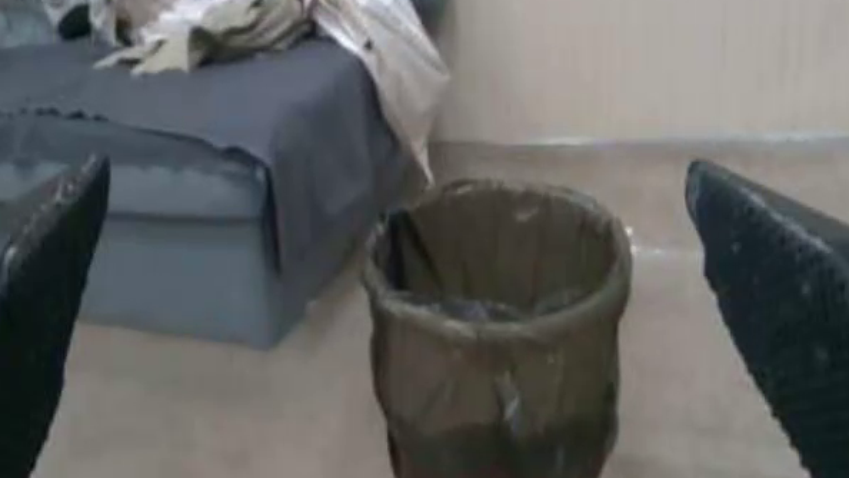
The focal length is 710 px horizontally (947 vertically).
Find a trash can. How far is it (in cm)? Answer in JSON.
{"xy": [498, 282], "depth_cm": 76.3}
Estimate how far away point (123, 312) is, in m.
1.173
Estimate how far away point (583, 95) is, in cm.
151.9
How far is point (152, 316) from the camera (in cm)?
115.0
